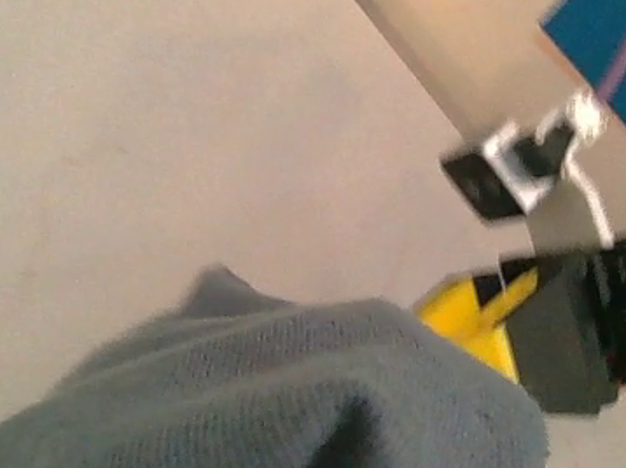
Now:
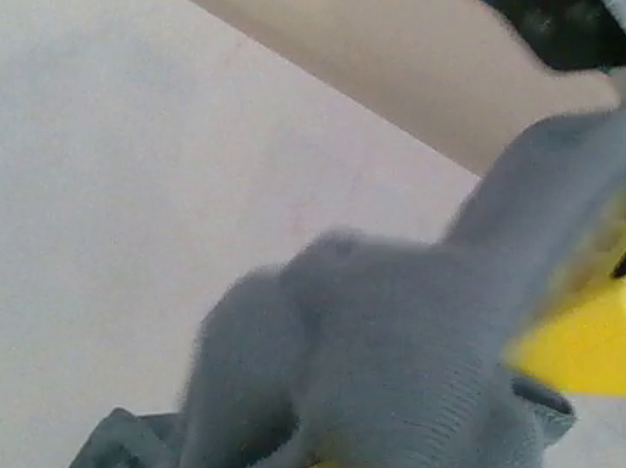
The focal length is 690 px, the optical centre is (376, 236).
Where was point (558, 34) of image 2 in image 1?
moved
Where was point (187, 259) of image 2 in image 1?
[310, 230]
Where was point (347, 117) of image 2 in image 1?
hidden
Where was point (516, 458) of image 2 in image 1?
moved
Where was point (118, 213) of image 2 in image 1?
[272, 174]
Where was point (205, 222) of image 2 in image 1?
[333, 209]
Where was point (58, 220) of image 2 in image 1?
[228, 160]
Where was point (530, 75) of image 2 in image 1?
out of view
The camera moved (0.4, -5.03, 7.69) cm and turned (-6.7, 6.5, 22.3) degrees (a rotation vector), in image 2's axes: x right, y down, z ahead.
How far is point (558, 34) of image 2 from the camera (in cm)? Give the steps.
Same point in image 1: it moved, so can't triangulate
Depth by eye ≈ 19.2 cm
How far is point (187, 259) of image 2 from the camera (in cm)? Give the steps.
Same point in image 1: (310, 230)
Lens distortion: small
Without the rotation = (310, 230) rotated by (6.7, -6.5, -22.3) degrees = (218, 192)
Parallax in y = 192 − 259 = -67 px
Pixels from centre = 192 − 236 = -44 px
Depth = (focal length × move down − pixels from centre × move ahead) / parallax = (690 × (-5.03) − (-44) × 7.69) / (-67) = (-3470.7 − (-338.36)) / (-67) = -3132.34 / (-67) = 46.8 cm
